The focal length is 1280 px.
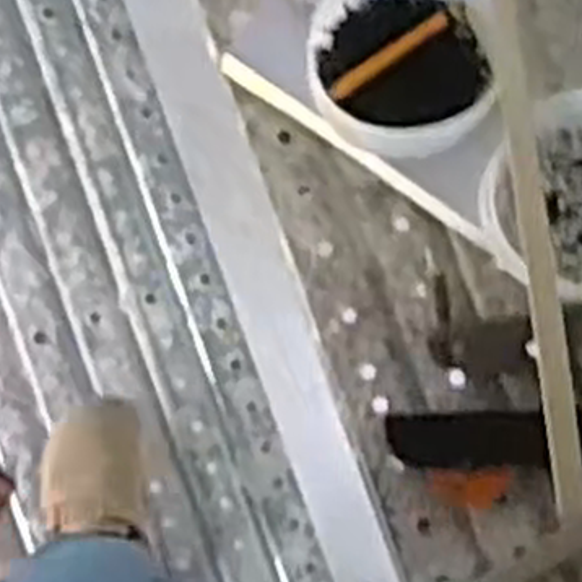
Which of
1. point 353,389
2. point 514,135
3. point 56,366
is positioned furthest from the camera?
point 56,366

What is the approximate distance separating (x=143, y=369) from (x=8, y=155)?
0.297 m

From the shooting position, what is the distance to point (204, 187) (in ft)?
4.983

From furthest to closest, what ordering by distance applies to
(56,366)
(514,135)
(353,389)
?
(56,366)
(353,389)
(514,135)

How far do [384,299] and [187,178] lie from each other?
0.508m

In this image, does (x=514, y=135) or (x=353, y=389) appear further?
(x=353, y=389)

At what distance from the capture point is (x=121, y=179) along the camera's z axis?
4.972 ft

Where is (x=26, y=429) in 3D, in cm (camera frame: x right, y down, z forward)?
(-30.2, 15.9, 145.9)

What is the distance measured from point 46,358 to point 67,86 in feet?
1.048

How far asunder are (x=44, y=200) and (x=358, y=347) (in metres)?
0.579

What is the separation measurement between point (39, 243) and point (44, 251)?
0.011 meters

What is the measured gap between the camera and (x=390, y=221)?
1.079m

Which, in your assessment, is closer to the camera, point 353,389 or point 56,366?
point 353,389

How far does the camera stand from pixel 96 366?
1477mm

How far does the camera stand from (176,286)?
1.494 meters

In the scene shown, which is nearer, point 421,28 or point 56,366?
point 421,28

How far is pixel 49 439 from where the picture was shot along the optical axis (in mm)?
1434

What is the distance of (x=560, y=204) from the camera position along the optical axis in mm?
1046

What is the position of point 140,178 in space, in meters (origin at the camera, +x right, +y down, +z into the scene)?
(-0.176, -0.131, 1.517)

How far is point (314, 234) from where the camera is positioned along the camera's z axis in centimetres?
108.1

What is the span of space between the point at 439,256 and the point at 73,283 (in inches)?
22.11

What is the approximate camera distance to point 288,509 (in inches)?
57.46

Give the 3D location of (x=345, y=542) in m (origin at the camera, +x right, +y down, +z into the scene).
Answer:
(0.064, 0.295, 1.488)
